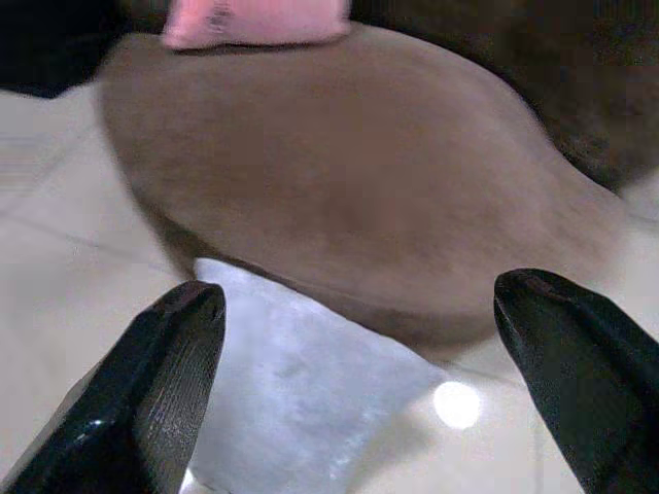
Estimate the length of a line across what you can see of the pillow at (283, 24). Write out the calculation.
Real size ≈ 28.7 cm
Edges: (166, 24), (348, 24)
Size in the image = 348 - 166 = 182 px
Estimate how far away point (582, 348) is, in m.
0.071
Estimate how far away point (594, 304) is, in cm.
7.4
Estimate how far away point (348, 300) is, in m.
0.492
